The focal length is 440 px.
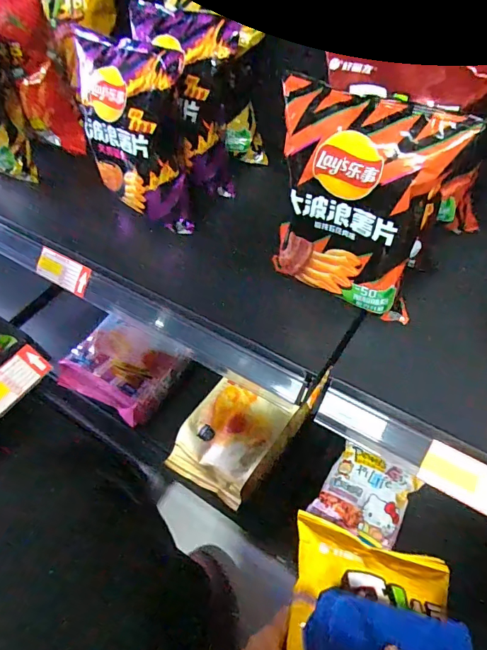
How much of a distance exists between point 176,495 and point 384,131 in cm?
67.8

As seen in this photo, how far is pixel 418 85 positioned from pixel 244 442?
1.679ft

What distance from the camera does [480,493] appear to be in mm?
377

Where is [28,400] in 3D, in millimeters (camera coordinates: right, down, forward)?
(-378, 133, 775)

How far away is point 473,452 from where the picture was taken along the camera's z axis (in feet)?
1.359

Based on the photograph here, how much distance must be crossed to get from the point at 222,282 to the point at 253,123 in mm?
231

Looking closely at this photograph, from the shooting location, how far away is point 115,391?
76.0 centimetres

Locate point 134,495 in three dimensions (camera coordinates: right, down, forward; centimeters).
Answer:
(-19.9, 31.1, 80.1)

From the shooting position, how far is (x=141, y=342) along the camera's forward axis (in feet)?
2.566

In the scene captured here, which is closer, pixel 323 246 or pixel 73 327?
pixel 323 246

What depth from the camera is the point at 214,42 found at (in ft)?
1.614

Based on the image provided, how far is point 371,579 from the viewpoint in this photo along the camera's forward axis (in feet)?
1.191

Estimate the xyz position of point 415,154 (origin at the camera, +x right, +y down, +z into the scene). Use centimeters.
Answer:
(13.3, -13.2, 34.1)

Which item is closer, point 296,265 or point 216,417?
point 296,265

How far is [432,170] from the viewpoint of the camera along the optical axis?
34.4 centimetres

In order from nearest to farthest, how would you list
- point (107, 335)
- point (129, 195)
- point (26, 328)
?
point (129, 195)
point (107, 335)
point (26, 328)

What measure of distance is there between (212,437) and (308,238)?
0.382 metres

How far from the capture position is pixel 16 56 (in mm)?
599

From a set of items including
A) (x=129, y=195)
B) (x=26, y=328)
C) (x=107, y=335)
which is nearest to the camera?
(x=129, y=195)

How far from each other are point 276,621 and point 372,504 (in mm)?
299

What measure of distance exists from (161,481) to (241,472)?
0.242 meters

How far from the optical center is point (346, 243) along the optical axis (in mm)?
424

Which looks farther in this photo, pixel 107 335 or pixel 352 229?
pixel 107 335
